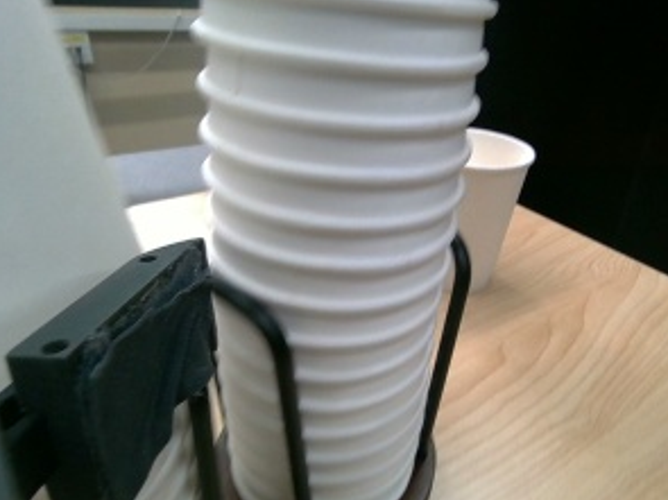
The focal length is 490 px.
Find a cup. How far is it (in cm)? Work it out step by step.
Pixel: (501, 154)
Edges: (484, 287), (501, 134)
Size in pixels = √((501 − 484)² + (287 − 134)²) = 154 px
Real size ≈ 12.1 cm
Distance = focal length × real size ÷ size in pixels = 490 × 12.1 ÷ 154 = 38.5 cm
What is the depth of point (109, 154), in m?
1.46
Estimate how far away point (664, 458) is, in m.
0.26
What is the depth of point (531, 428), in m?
0.27
